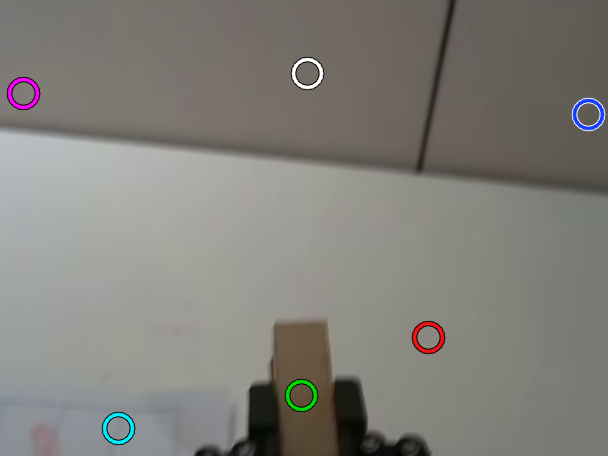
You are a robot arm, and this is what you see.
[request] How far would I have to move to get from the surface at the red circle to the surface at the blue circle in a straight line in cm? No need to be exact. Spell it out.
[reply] twenty-three centimetres
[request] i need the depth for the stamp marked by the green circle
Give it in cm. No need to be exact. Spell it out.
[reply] sixteen centimetres
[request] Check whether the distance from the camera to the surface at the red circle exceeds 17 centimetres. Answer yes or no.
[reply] yes
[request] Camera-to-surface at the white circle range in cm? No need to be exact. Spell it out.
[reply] forty-five centimetres
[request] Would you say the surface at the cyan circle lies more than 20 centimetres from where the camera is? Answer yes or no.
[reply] yes
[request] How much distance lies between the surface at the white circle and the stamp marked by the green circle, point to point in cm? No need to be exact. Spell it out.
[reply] thirty-three centimetres
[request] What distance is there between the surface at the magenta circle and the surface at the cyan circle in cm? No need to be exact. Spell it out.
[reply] thirty-four centimetres
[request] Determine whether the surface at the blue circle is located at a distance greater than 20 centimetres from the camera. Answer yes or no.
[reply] yes
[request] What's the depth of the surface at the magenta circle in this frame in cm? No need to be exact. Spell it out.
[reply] forty-nine centimetres
